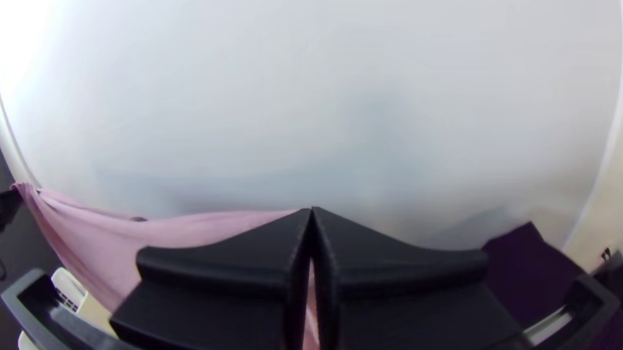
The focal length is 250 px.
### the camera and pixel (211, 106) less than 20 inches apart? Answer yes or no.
yes

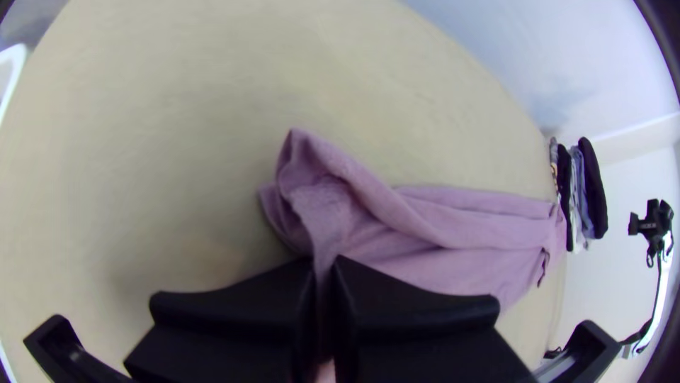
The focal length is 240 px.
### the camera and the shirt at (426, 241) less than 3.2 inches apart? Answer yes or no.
no

